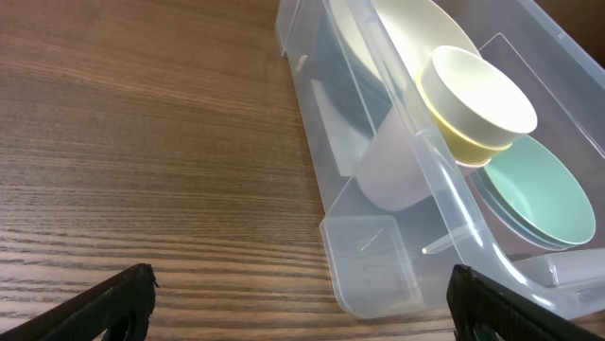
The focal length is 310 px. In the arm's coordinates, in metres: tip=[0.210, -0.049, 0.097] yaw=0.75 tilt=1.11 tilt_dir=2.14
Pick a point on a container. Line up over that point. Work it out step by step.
Container: at (395, 250)
Going straight down, the gripper lands at: (237, 331)
Error right in the picture ≈ 0.067 m
Error up in the picture ≈ 0.034 m
Picture right, in the arm's axes = (cos(yaw), sin(yaw)) = (cos(0.75), sin(0.75)) = (0.732, 0.682)
Picture up, in the arm's axes = (-sin(yaw), cos(yaw)) = (-0.682, 0.732)
Move = error right × picture right + error up × picture up = 0.067 × (0.732, 0.682) + 0.034 × (-0.682, 0.732) = (0.026, 0.071) m
Target = tip + move = (0.210, -0.049) + (0.026, 0.071) = (0.236, 0.022) m
Distance to move = √(0.026² + 0.071²) = 0.076 m
Already lined up (within 0.02 m)? 0.076 ≥ 0.02, so no
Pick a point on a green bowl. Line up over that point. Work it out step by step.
Green bowl: at (539, 188)
Going straight down, the gripper lands at: (237, 331)
Error right in the picture ≈ 0.265 m
Error up in the picture ≈ 0.132 m
Picture right, in the arm's axes = (cos(yaw), sin(yaw)) = (cos(0.75), sin(0.75)) = (0.732, 0.682)
Picture up, in the arm's axes = (-sin(yaw), cos(yaw)) = (-0.682, 0.732)
Move = error right × picture right + error up × picture up = 0.265 × (0.732, 0.682) + 0.132 × (-0.682, 0.732) = (0.104, 0.277) m
Target = tip + move = (0.210, -0.049) + (0.104, 0.277) = (0.314, 0.228) m
Distance to move = √(0.104² + 0.277²) = 0.296 m
Already lined up (within 0.02 m)? 0.296 ≥ 0.02, so no
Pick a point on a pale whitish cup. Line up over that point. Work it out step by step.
Pale whitish cup: at (479, 102)
Going straight down, the gripper lands at: (237, 331)
Error right in the picture ≈ 0.104 m
Error up in the picture ≈ 0.109 m
Picture right, in the arm's axes = (cos(yaw), sin(yaw)) = (cos(0.75), sin(0.75)) = (0.732, 0.682)
Picture up, in the arm's axes = (-sin(yaw), cos(yaw)) = (-0.682, 0.732)
Move = error right × picture right + error up × picture up = 0.104 × (0.732, 0.682) + 0.109 × (-0.682, 0.732) = (0.002, 0.151) m
Target = tip + move = (0.210, -0.049) + (0.002, 0.151) = (0.212, 0.102) m
Distance to move = √(0.002² + 0.151²) = 0.151 m
Already lined up (within 0.02 m)? 0.151 ≥ 0.02, so no
